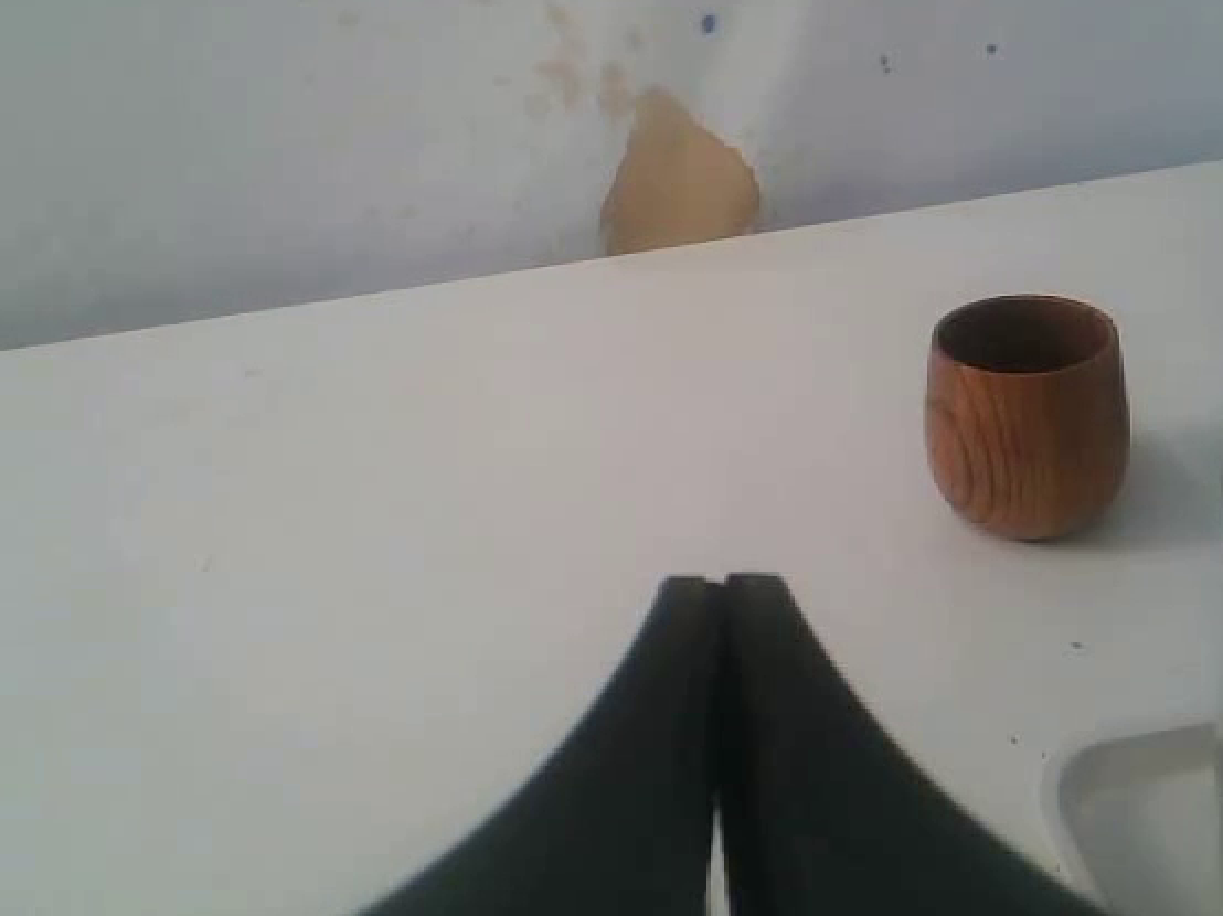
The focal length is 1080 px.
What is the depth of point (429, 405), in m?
0.583
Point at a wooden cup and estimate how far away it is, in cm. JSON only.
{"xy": [1027, 420], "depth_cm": 37.8}
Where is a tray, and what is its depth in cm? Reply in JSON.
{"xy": [1118, 793], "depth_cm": 31.1}
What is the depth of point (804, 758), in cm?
7.9
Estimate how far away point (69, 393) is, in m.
0.661
